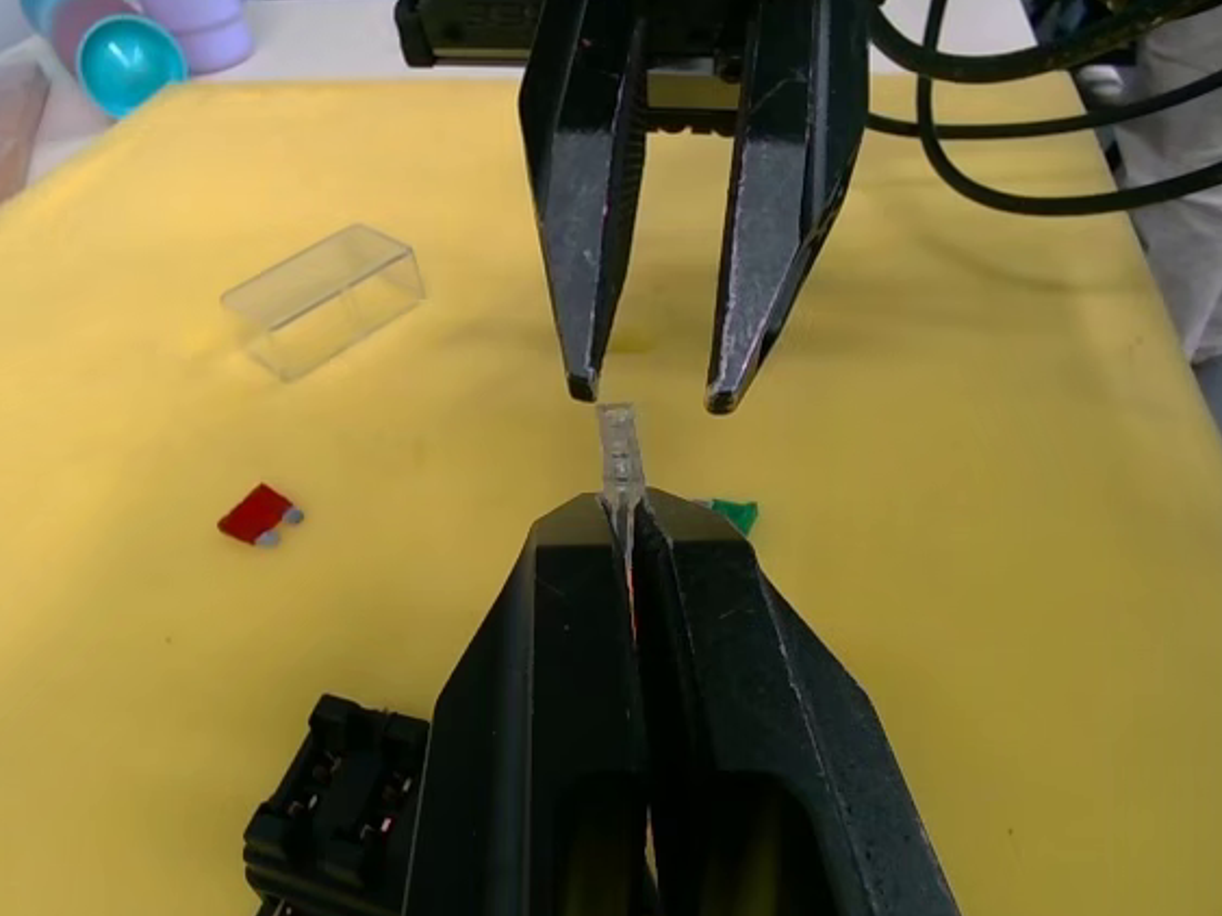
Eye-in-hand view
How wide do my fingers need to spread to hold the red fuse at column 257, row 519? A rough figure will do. About 2 cm
